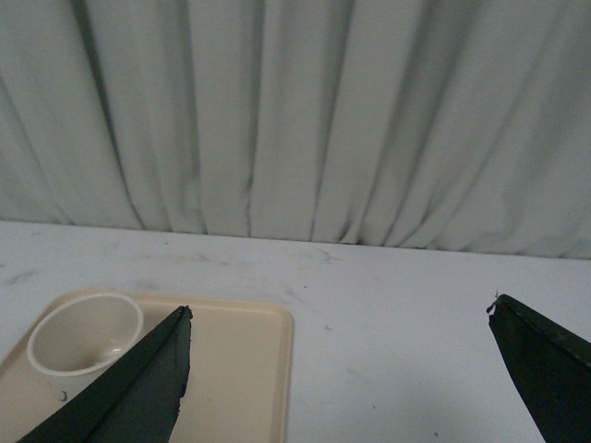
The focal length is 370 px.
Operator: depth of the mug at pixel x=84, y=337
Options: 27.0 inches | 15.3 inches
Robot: 15.3 inches
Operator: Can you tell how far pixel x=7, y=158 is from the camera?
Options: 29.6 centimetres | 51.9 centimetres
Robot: 51.9 centimetres
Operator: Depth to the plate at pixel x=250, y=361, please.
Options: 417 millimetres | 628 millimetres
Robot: 417 millimetres
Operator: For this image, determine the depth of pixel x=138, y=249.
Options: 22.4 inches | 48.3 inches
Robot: 22.4 inches
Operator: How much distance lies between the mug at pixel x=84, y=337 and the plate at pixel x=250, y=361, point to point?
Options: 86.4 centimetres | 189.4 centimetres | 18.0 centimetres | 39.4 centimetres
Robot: 18.0 centimetres
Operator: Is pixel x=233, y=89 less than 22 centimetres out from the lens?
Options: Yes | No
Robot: No
